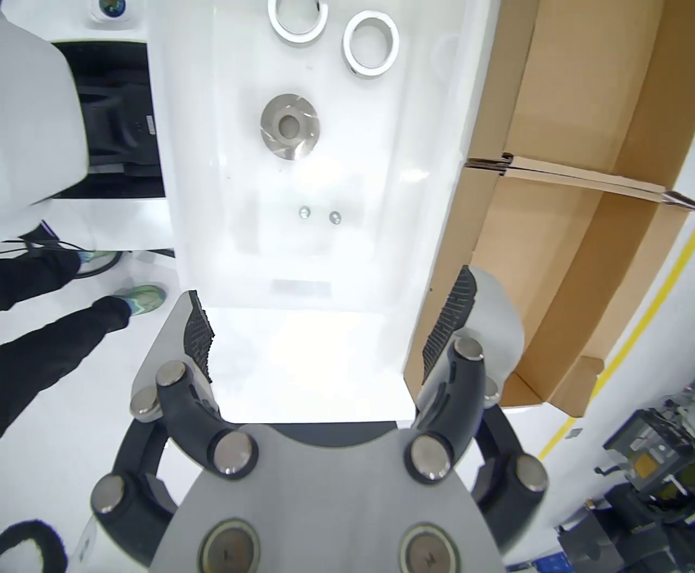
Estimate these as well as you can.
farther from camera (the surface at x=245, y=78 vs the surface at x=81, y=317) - The surface at x=81, y=317.
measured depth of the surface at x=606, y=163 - 28 centimetres.
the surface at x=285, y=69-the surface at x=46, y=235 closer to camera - The surface at x=285, y=69.
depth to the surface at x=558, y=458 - 201 centimetres.
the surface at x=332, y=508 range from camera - 5 centimetres.
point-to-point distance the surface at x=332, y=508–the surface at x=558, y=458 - 312 centimetres.
